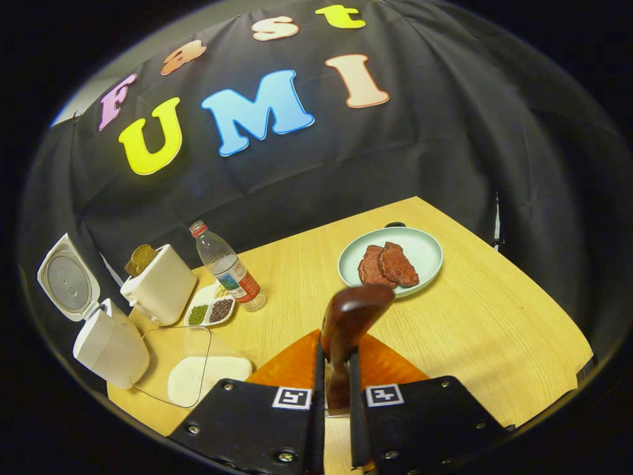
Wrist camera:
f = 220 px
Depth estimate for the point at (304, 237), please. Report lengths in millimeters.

631 mm

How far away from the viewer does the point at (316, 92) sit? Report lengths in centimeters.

55.6 cm

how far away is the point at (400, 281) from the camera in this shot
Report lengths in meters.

0.329 m

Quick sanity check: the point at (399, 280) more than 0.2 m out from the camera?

yes

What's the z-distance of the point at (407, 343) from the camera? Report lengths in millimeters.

238 mm

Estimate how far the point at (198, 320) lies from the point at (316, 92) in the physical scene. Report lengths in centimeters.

83.7 cm

